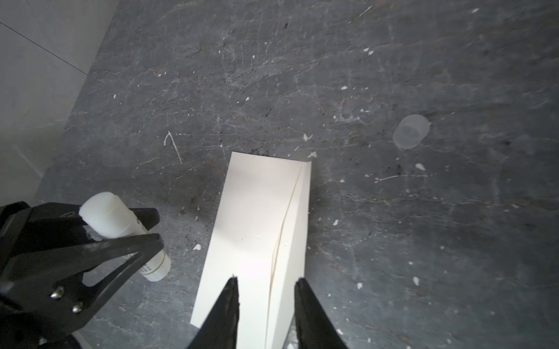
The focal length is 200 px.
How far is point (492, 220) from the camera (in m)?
0.18
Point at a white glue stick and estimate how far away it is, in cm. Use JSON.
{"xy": [105, 213], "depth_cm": 13.7}
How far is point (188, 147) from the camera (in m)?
0.32
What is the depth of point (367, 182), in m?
0.22
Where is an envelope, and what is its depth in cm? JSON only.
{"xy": [257, 249], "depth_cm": 24.4}
